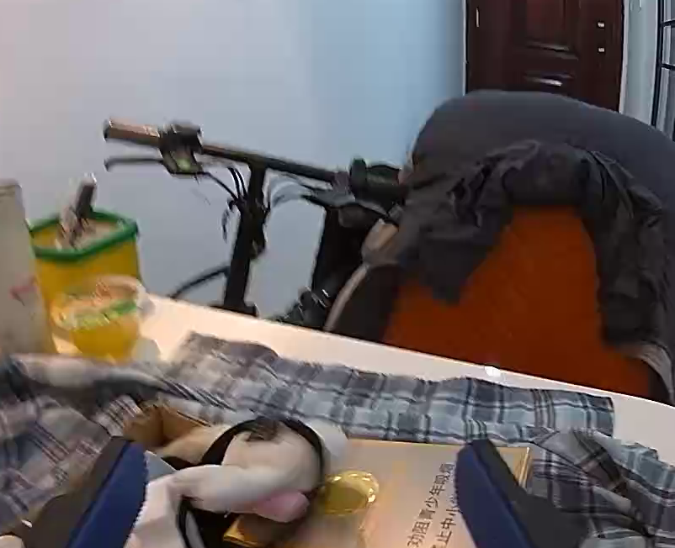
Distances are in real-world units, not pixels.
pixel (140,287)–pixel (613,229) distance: 512 mm
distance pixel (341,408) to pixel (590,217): 387 mm
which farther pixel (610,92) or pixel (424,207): Pixel (610,92)
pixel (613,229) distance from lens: 539 mm
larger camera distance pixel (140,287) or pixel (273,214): Pixel (273,214)
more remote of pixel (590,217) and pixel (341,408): Pixel (590,217)
